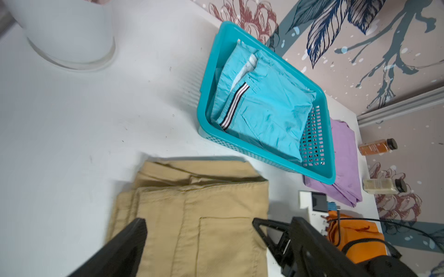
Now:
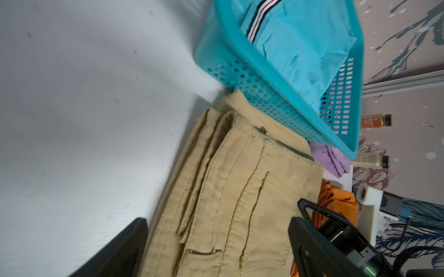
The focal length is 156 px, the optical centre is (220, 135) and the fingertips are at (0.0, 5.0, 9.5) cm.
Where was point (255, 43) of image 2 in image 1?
[234, 117]
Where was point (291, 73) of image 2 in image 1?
[268, 126]
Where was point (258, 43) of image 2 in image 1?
[237, 115]
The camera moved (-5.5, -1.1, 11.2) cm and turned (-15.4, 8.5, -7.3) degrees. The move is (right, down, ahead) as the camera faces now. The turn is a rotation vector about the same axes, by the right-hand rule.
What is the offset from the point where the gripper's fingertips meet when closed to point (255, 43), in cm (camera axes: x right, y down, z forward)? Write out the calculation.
Match in image 1: (234, 117)
Lens distortion: small
With the camera's turn undone = (234, 117) rotated by (15.4, -8.5, 7.3) degrees = (216, 73)
Parallax in x = 216 − 255 = -39 px
Pixels from centre = 216 − 220 = -4 px
Depth = (focal length × move right − pixels from centre × move ahead) / parallax = (156 × (-5.5) − (-4) × 11.2) / (-39) = (-858 − (-44.8)) / (-39) = -813.2 / (-39) = 20.9 cm
Right of the camera ≈ 4.7 cm
Down from the camera ≈ -11.6 cm
From the fingertips = (right, down, depth) − fingertips = (4.7, -11.6, 20.9) − (0.0, 5.0, 9.5) = (4.7, -16.6, 11.4) cm
Between the fingers? no
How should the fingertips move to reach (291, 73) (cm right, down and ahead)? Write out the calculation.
Match in image 1: (268, 126)
Lens distortion: small
With the camera's turn undone = (268, 126) rotated by (15.4, -8.5, 7.3) degrees = (249, 88)
Parallax in x = 249 − 291 = -42 px
Pixels from centre = 249 − 220 = 29 px
Depth = (focal length × move right − pixels from centre × move ahead) / parallax = (156 × (-5.5) − 29 × 11.2) / (-42) = (-858 − 324.8) / (-42) = -1182.8 / (-42) = 28.2 cm
Right of the camera ≈ 13.0 cm
Down from the camera ≈ -10.6 cm
From the fingertips = (right, down, depth) − fingertips = (13.0, -10.6, 28.2) − (0.0, 5.0, 9.5) = (13.0, -15.6, 18.7) cm
Between the fingers? no
